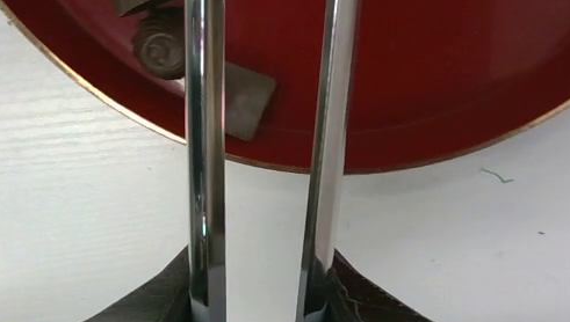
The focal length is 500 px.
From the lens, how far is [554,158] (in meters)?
0.23

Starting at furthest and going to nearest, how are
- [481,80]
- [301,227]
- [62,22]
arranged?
1. [301,227]
2. [481,80]
3. [62,22]

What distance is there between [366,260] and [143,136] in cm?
12.1

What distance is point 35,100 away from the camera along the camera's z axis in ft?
0.69

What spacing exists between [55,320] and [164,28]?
0.524 ft

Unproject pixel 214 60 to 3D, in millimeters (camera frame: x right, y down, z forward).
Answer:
(-13, -18, 93)

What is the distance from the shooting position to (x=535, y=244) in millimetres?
249

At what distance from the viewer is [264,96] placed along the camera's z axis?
0.20 m

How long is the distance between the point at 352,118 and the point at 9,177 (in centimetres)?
15.5

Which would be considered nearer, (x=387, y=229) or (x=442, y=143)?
(x=442, y=143)

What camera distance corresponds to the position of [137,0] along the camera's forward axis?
0.17 meters

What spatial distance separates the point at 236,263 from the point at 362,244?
6.2cm

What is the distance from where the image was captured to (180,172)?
0.23 meters

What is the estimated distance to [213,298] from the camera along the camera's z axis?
0.10 metres

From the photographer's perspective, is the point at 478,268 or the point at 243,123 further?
the point at 478,268

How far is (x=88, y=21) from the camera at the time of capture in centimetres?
19.7

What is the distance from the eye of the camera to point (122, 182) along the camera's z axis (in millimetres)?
224

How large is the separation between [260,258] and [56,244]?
9.8cm

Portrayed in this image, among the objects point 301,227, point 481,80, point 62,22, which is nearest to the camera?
point 62,22

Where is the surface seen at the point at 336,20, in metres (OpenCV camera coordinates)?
(0.010, -0.027, 0.099)

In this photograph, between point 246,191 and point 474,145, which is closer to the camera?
point 474,145

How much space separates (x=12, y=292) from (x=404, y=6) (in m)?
0.23

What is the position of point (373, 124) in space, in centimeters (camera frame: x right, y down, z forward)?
(3.8, -1.5, 21.9)
